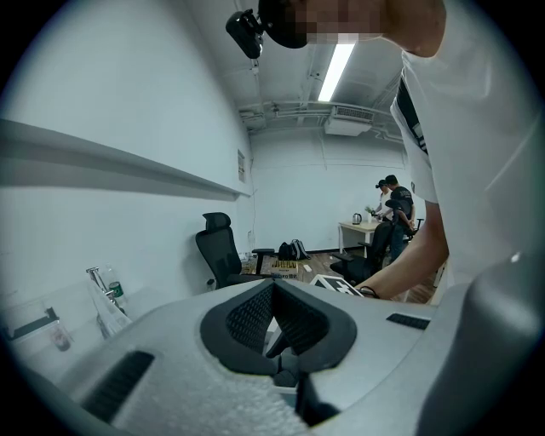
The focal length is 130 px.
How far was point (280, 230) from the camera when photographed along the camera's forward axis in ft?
8.592

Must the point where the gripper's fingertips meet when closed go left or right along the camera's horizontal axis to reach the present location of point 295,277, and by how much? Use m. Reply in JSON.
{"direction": "right", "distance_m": 0.378}

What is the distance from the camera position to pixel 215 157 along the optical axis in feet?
3.976

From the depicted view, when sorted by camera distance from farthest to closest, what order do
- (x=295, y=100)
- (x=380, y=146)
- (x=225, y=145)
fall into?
(x=380, y=146) > (x=295, y=100) > (x=225, y=145)

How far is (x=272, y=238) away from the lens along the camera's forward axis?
264.8 centimetres

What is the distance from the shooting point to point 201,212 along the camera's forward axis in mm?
1188

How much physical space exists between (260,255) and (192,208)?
2.650ft

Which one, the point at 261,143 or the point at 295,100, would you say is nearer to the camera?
the point at 295,100

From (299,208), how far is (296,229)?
0.438 metres

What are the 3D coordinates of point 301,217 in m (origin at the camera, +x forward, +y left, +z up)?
(2.567, -0.637, 0.028)

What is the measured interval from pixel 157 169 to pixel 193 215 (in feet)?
1.687

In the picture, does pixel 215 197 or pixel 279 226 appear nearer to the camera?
pixel 215 197

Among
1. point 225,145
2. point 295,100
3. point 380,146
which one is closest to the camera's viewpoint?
point 225,145

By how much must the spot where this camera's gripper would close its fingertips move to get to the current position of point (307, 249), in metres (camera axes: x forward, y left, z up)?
(2.532, -0.806, -0.606)

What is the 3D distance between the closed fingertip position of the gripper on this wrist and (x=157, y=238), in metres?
0.933

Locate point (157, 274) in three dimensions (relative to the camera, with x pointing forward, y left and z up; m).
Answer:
(0.644, 0.721, -0.361)

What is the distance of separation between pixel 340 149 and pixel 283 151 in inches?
48.37

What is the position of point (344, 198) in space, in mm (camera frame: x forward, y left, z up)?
(2463, -1565, 421)

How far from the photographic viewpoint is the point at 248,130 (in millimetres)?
2338

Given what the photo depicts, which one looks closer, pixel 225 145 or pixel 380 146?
pixel 225 145

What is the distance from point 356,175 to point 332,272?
2.034 m

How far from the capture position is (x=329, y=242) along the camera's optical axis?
2.592 m

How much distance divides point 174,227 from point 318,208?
2.414 m

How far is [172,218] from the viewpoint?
82.4 cm

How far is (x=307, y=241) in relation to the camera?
2.619m

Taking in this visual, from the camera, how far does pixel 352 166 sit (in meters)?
2.372

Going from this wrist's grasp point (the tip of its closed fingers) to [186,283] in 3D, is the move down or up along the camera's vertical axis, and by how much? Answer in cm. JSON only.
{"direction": "down", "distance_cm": 47.4}
